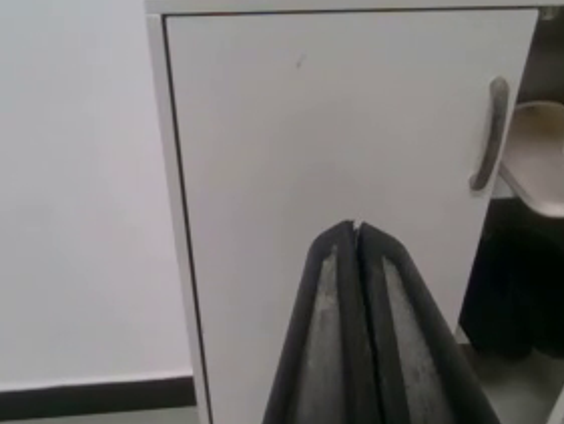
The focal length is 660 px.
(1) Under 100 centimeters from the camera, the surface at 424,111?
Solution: yes
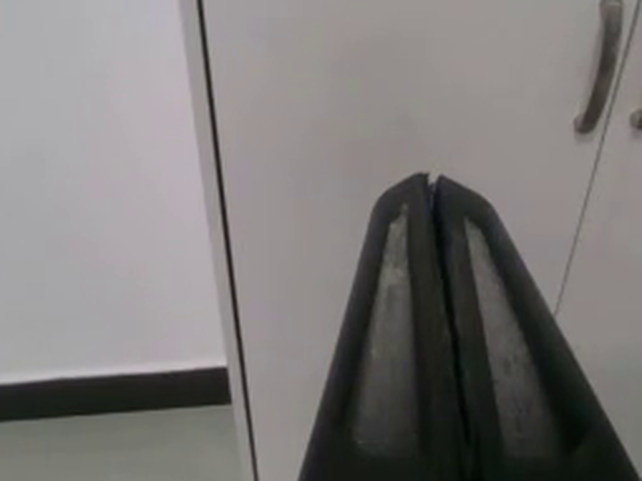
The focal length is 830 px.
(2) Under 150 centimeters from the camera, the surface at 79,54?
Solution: yes
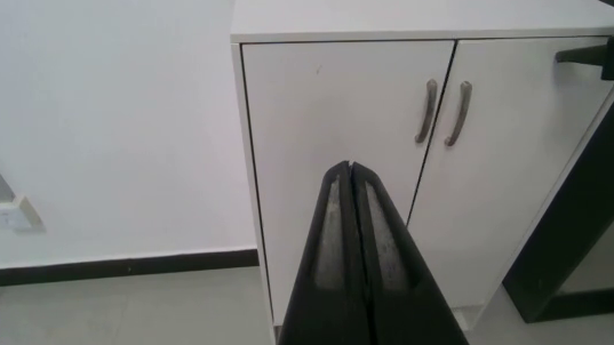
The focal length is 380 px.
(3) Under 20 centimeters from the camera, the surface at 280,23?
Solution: no
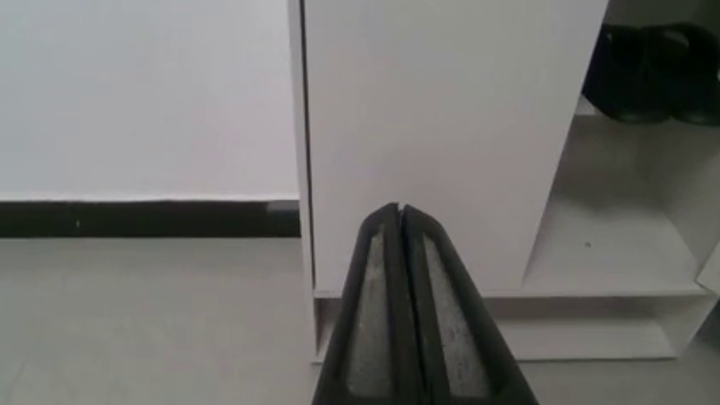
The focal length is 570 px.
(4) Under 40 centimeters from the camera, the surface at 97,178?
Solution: no
